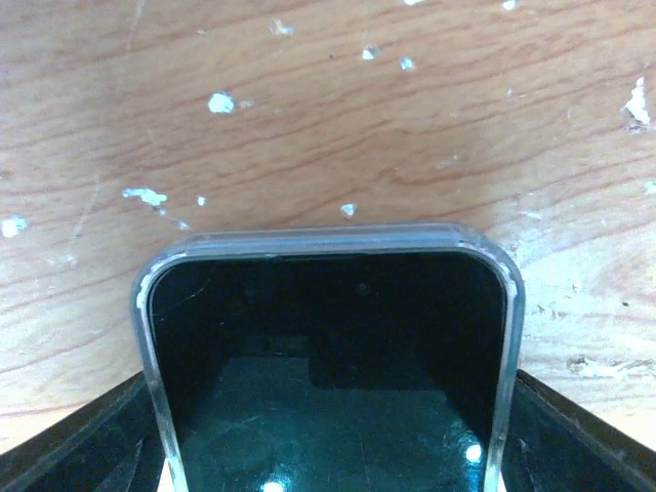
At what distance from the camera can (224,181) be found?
85 mm

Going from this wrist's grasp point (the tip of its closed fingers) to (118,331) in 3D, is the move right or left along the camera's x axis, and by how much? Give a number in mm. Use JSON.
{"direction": "left", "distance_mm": 52}

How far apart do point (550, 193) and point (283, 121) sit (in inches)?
2.24

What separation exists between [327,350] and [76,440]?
44mm

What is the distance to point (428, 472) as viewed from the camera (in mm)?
88

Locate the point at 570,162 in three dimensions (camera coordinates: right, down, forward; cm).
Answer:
(5.0, -1.7, 8.0)

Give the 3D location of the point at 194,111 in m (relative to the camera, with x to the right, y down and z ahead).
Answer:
(-0.026, -0.028, 0.081)

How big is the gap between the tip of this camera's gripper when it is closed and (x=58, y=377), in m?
0.07

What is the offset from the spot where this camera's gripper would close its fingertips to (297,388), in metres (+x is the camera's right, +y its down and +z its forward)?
(-0.007, -0.005, -0.011)

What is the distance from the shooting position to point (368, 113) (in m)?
0.08

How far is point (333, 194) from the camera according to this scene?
8.5 centimetres

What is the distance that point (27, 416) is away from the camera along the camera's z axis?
0.11 metres

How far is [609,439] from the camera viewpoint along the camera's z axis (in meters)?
0.06

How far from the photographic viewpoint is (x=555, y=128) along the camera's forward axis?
0.257ft

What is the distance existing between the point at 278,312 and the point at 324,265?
0.01 meters

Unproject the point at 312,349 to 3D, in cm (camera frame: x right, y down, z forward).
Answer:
(-0.3, 2.1, 8.1)

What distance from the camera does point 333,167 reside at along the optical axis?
83 mm

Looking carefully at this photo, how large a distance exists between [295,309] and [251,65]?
0.159 feet

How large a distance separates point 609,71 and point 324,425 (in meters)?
0.09

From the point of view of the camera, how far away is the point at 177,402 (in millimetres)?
85
